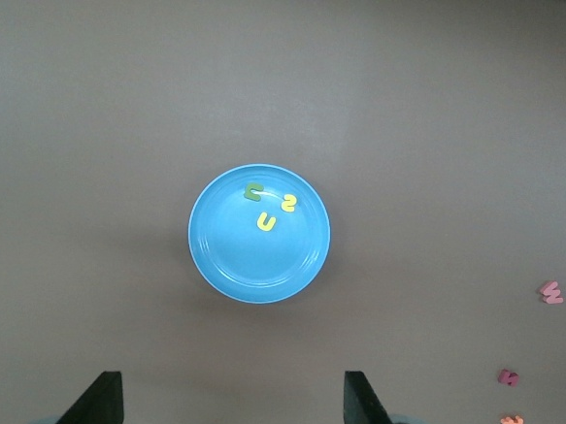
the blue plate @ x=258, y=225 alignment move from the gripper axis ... 10 millimeters to the right; 46 millimeters up
